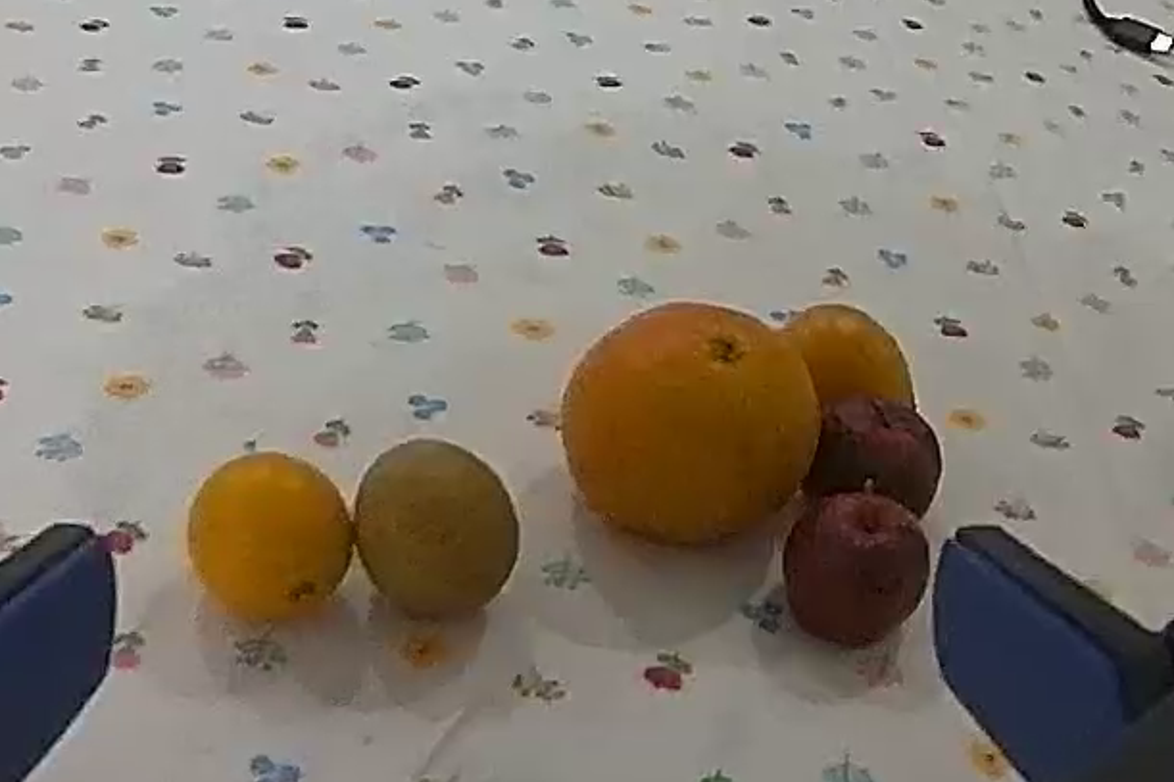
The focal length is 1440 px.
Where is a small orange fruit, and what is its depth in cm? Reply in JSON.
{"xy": [690, 417], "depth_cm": 22.2}
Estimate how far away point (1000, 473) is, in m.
0.260
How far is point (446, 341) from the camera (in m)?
0.277
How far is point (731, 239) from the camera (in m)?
0.322
